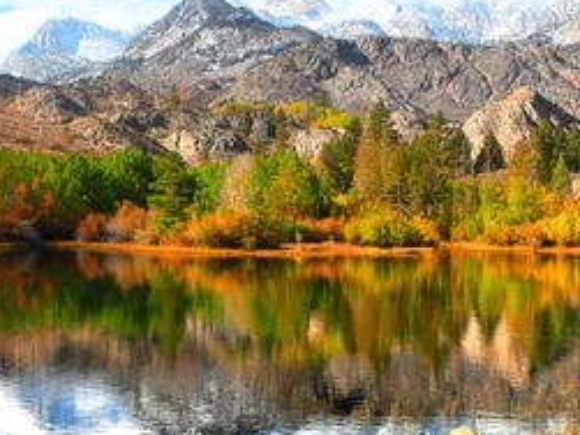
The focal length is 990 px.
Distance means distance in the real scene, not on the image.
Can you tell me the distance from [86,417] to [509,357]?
86.3 feet

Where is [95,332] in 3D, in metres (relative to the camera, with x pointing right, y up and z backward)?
(-12.90, -7.63, -66.18)

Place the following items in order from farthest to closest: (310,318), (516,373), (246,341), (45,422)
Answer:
(310,318) → (246,341) → (516,373) → (45,422)

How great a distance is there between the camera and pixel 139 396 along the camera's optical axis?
45919mm

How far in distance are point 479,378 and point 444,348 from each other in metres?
10.1

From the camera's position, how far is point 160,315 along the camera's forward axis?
2953 inches

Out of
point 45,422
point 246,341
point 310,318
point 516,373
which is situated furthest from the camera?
point 310,318

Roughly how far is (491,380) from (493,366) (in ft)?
14.5

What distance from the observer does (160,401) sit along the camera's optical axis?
147 feet

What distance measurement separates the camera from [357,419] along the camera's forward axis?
41008 millimetres

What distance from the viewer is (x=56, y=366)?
53.6 meters

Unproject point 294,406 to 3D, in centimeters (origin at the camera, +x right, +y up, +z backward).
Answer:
(21, -843, -4416)

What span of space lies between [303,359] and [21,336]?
19126mm

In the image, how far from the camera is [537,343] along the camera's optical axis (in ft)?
204

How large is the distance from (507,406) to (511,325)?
27.8 m

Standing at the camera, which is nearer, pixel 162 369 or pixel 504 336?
pixel 162 369

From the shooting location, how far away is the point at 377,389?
47.5 metres

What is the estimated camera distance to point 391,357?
57208mm

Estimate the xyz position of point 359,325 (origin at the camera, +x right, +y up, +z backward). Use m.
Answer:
(4.97, -7.71, -70.78)

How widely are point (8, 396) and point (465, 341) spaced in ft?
98.1

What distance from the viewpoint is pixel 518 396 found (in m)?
45.6

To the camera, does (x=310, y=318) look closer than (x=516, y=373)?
No
